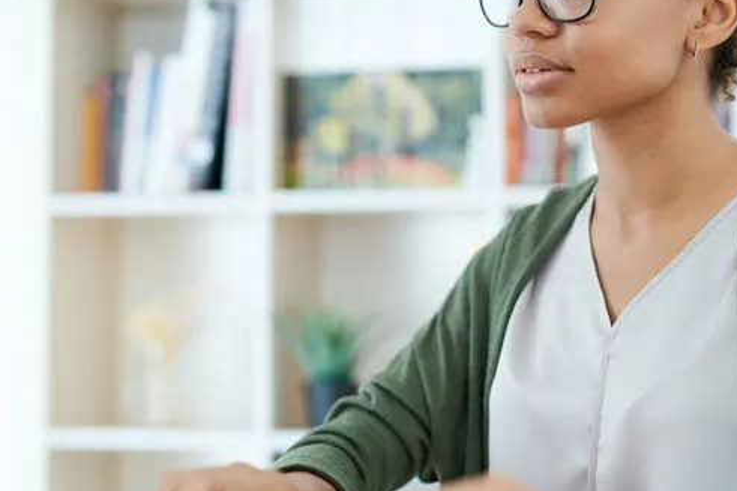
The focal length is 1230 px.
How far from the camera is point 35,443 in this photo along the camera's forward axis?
2491mm

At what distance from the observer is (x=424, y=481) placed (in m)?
1.32

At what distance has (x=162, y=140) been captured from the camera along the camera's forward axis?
251 centimetres

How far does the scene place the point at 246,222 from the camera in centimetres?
270

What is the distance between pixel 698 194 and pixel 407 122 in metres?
1.26

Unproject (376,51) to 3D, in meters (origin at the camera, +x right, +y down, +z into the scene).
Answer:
(0.02, -0.38, 2.44)

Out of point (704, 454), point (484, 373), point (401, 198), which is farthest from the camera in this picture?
point (401, 198)

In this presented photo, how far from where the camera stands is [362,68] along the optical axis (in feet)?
8.04

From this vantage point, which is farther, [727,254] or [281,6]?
[281,6]

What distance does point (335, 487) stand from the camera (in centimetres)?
111

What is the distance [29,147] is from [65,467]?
653 mm

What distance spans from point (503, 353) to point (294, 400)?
4.52 feet

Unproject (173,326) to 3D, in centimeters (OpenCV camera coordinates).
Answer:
(-41, 17, 265)

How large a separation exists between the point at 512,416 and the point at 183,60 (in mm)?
1480

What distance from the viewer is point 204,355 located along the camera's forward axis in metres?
2.73

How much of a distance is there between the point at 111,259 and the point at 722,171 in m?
1.83

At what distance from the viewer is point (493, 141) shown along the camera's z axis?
7.63 ft

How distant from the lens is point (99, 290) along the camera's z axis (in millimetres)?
2711

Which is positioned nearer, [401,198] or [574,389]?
[574,389]

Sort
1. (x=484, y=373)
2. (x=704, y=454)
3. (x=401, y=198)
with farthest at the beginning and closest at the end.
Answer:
(x=401, y=198)
(x=484, y=373)
(x=704, y=454)

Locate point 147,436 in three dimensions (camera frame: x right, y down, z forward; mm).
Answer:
(-431, 373, 2450)

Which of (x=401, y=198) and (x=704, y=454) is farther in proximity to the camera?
(x=401, y=198)

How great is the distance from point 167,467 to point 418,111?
996 mm
